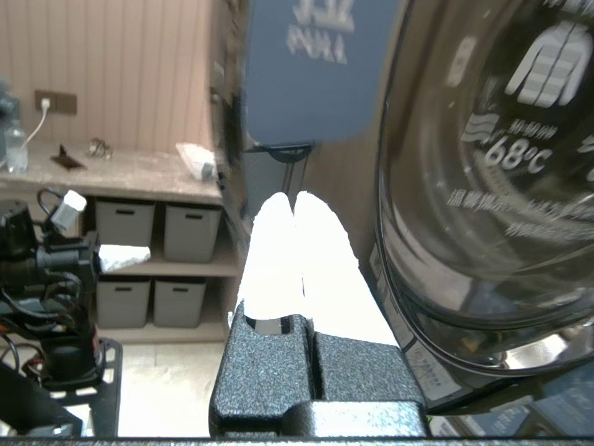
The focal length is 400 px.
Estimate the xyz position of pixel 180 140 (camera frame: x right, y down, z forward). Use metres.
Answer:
(-0.652, -0.456, 2.193)

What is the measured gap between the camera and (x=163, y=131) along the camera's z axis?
213.5 cm

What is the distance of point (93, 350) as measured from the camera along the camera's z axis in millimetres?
624

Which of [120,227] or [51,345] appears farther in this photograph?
[120,227]

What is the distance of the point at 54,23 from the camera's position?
5.637 feet

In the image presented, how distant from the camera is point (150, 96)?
203.0 cm

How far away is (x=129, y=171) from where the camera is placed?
5.835ft

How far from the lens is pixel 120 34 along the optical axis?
1.848 meters

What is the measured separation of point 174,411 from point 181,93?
1561 mm

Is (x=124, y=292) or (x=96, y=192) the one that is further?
(x=124, y=292)

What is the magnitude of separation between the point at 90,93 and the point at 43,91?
0.210 meters

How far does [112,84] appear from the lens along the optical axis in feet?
6.334

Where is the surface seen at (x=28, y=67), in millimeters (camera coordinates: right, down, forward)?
(-1245, -722, 1748)

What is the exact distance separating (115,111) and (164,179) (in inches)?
21.19

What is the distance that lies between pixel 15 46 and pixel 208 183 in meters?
1.065

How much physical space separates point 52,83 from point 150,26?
0.544 metres

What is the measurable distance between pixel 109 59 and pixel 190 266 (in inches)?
42.68

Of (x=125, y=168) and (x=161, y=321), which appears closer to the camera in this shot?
(x=125, y=168)

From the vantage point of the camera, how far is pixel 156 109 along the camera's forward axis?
6.792ft

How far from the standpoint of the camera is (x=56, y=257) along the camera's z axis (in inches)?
20.91

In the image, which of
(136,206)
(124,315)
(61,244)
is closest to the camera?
(61,244)

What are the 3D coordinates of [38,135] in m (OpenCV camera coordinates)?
(-1.288, -0.434, 1.889)

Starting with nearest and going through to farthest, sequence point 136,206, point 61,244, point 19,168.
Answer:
point 61,244, point 19,168, point 136,206
